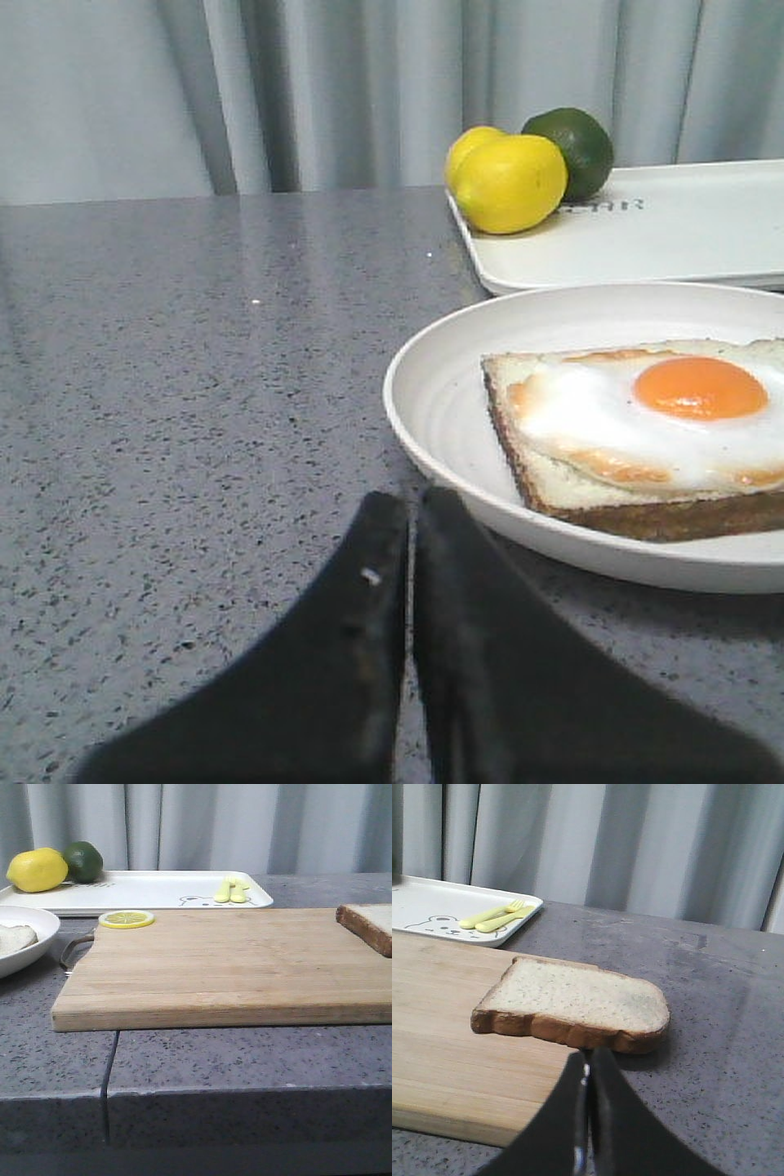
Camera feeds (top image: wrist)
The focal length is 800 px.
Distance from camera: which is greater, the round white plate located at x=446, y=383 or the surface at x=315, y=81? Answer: That would be the surface at x=315, y=81.
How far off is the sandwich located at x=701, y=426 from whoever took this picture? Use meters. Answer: The sandwich located at x=701, y=426 sits about 0.250m away.
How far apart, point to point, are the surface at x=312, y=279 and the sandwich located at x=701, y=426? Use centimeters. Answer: Roughly 27.9cm in a straight line.
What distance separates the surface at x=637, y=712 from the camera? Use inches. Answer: 2.6in.
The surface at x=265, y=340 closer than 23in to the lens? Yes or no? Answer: yes
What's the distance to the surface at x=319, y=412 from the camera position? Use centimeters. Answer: About 32.6cm.
